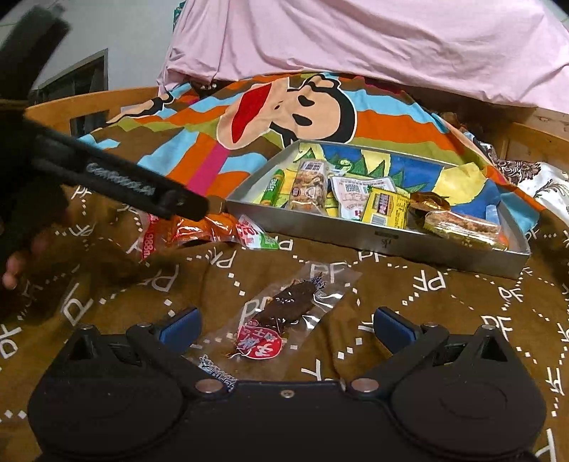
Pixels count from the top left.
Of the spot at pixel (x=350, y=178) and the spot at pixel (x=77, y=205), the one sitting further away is the spot at pixel (x=350, y=178).
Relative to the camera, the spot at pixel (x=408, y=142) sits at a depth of 0.478m.
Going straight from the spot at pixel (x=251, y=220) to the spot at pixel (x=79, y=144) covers 0.227m.
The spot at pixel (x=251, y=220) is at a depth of 0.302m.
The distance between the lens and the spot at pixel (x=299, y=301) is 0.183m.
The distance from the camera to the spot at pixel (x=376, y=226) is 0.243m.
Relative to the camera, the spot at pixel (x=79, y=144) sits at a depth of 0.079m.
